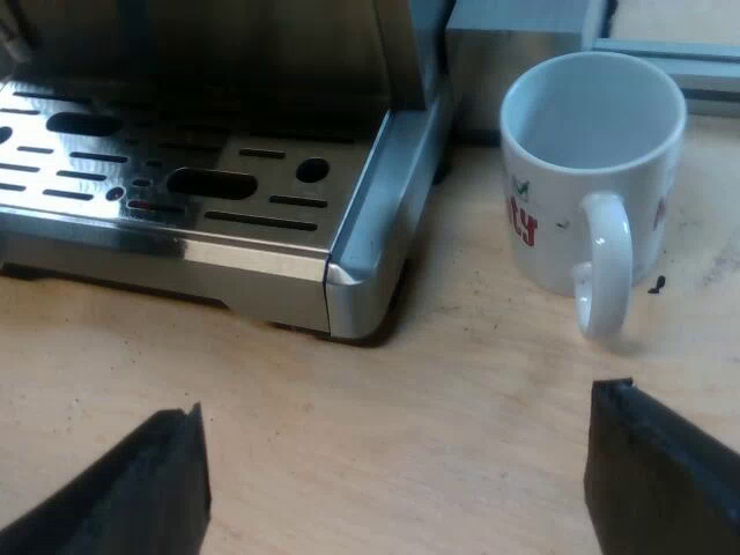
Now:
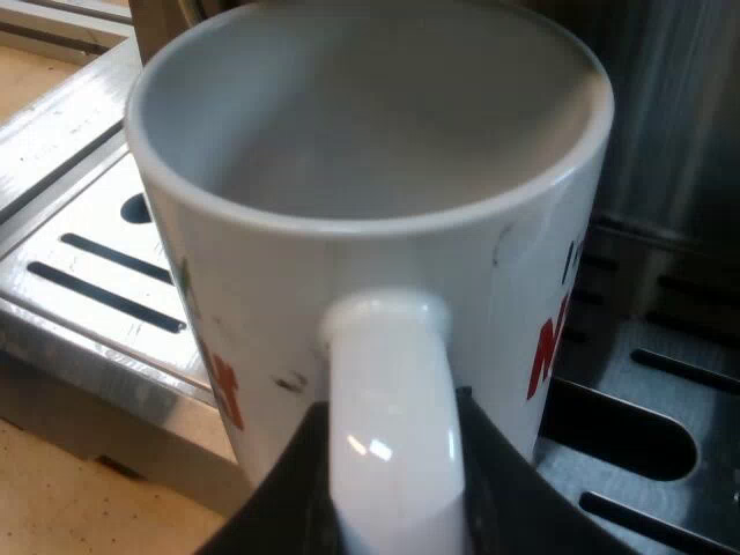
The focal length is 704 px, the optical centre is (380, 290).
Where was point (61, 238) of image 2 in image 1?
out of view
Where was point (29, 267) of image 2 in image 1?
out of view
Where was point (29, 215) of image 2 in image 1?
out of view
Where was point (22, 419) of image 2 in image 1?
out of view
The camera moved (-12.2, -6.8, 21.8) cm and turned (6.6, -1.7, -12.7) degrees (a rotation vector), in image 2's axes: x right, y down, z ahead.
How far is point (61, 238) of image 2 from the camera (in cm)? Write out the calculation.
Match in image 1: out of view, so can't triangulate
Depth ≈ 25.8 cm
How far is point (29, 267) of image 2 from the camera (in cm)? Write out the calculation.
Match in image 1: out of view, so can't triangulate
Depth ≈ 24.8 cm
